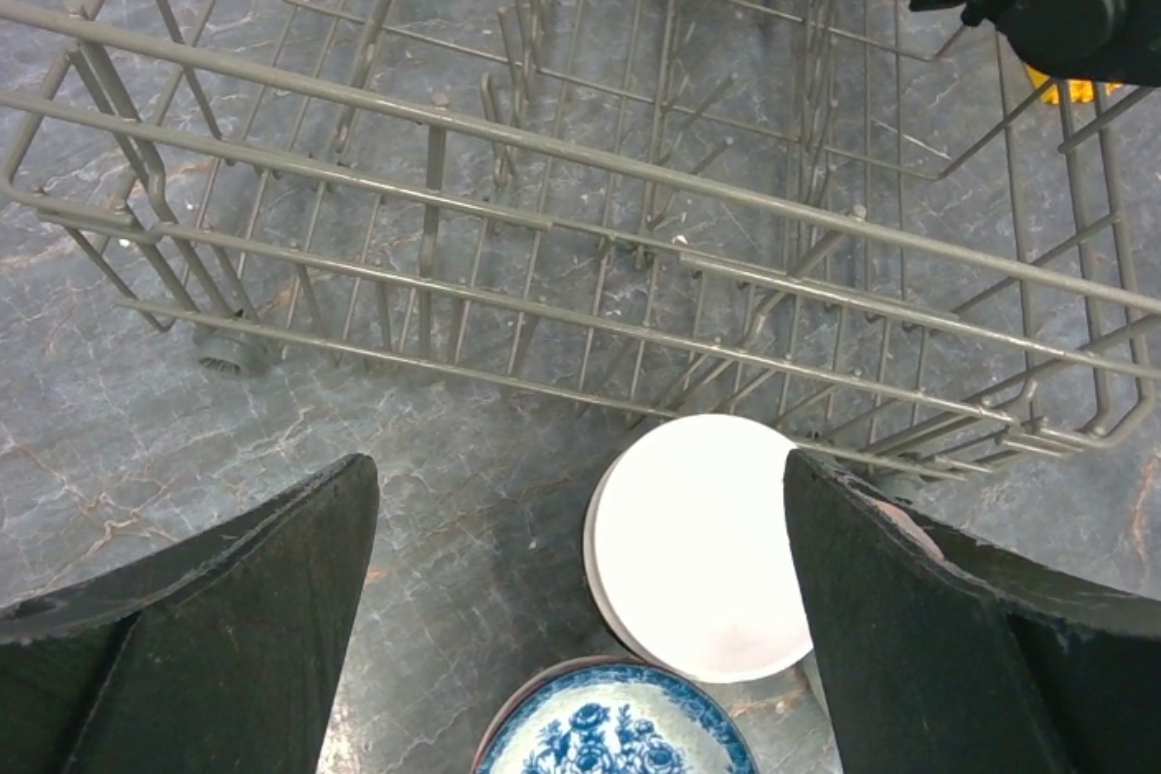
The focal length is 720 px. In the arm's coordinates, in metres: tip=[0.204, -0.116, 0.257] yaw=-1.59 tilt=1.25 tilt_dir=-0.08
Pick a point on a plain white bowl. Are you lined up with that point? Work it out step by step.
Plain white bowl: at (690, 563)
Going straight down, the gripper lands at: (497, 580)
Offset right in the image ≈ 0.073 m
Offset up in the image ≈ -0.002 m
Image right, in the arm's axes = (cos(yaw), sin(yaw)) = (cos(-1.59), sin(-1.59)) = (-0.019, -1.000)
Image up, in the arm's axes = (-sin(yaw), cos(yaw)) = (1.000, -0.019)
Move = offset right × image right + offset up × image up = 0.073 × (-0.019, -1.000) + (-0.002) × (1.000, -0.019) = (-0.003, -0.073) m
New position = tip + move = (0.204, -0.116) + (-0.003, -0.073) = (0.201, -0.189) m
Length of the move = √((-0.003)² + (-0.073)²) = 0.073 m
Lined up (within 0.02 m)? 0.073 ≥ 0.02, so no
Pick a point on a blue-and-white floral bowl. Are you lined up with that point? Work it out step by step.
Blue-and-white floral bowl: at (617, 717)
Going straight down, the gripper lands at: (497, 580)
Offset right in the image ≈ 0.051 m
Offset up in the image ≈ -0.063 m
Image right, in the arm's axes = (cos(yaw), sin(yaw)) = (cos(-1.59), sin(-1.59)) = (-0.019, -1.000)
Image up, in the arm's axes = (-sin(yaw), cos(yaw)) = (1.000, -0.019)
Move = offset right × image right + offset up × image up = 0.051 × (-0.019, -1.000) + (-0.063) × (1.000, -0.019) = (-0.064, -0.050) m
New position = tip + move = (0.204, -0.116) + (-0.064, -0.050) = (0.140, -0.166) m
Length of the move = √((-0.064)² + (-0.050)²) = 0.081 m
Lined up (within 0.02 m)? 0.081 ≥ 0.02, so no
